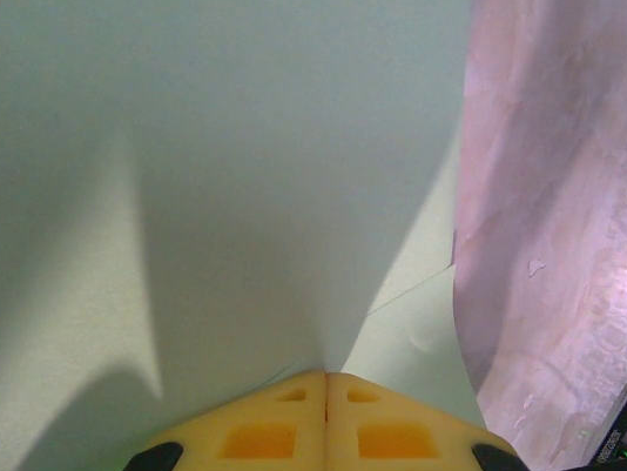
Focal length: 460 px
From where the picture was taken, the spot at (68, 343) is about 0.058 m away.
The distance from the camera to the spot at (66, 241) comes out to 0.055 m.
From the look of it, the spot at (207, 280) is 0.070 m from the camera.
